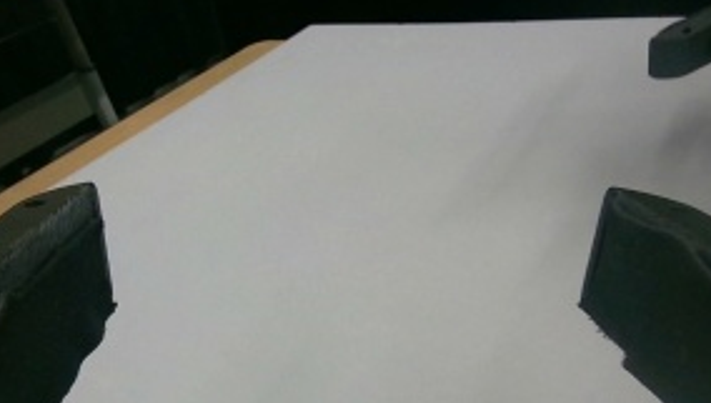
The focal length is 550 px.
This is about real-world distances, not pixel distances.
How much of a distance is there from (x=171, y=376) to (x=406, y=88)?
0.321 m

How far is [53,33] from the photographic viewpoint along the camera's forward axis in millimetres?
1917

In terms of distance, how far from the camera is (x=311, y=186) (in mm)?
372

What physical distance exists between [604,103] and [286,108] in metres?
0.252

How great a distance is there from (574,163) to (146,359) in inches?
10.73

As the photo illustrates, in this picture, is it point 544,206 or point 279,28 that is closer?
point 544,206

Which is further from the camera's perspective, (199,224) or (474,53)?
(474,53)

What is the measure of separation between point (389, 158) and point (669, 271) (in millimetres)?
310

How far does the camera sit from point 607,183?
12.81 inches

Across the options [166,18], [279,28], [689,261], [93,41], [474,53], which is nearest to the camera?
[689,261]

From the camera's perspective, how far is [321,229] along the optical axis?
0.331 metres

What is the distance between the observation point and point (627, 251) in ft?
0.293

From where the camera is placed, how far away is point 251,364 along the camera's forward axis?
0.249m

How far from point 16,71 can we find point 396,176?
1.940m

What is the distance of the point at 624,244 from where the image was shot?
90 mm

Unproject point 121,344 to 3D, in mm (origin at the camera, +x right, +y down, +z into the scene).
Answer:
(-123, 75, 272)

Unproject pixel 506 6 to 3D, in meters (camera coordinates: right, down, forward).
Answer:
(0.300, -0.391, 1.146)

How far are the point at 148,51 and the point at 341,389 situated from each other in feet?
7.992

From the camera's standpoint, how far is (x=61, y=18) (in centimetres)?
159.7

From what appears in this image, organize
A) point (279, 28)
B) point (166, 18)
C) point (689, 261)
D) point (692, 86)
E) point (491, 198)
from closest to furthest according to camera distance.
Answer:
point (689, 261) → point (491, 198) → point (692, 86) → point (279, 28) → point (166, 18)

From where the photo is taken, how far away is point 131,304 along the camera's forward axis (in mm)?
297

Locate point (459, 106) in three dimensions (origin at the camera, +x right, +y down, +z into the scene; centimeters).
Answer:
(7.9, -7.3, 43.5)

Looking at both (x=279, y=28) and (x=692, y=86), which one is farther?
(x=279, y=28)
